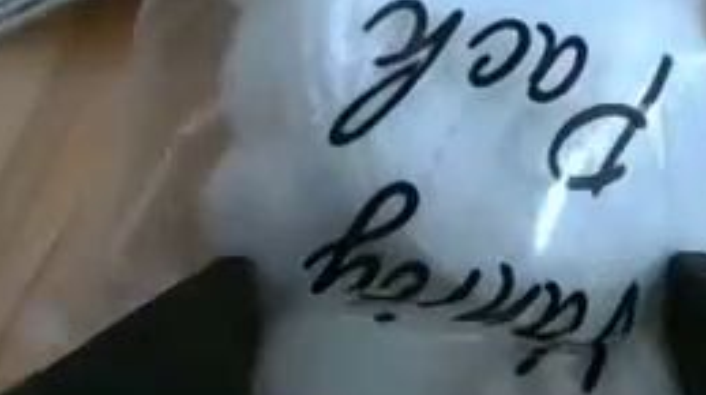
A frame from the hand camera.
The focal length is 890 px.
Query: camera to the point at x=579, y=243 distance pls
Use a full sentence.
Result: The range from the camera to the point at x=579, y=243 is 9.3 cm.
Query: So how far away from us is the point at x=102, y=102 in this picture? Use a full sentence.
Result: Seen from the camera, the point at x=102, y=102 lies at a depth of 13.0 cm.
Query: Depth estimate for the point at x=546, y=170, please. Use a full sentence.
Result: The scene depth at the point at x=546, y=170 is 9.1 cm.
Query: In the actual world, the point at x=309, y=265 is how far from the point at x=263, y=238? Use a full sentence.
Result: The distance separating the point at x=309, y=265 and the point at x=263, y=238 is roughly 0.6 cm.
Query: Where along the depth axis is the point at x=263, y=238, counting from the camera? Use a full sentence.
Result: The range from the camera to the point at x=263, y=238 is 9.6 cm.
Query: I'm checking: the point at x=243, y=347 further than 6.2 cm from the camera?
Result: yes
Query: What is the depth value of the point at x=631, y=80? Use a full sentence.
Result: The point at x=631, y=80 is at a depth of 9.2 cm.
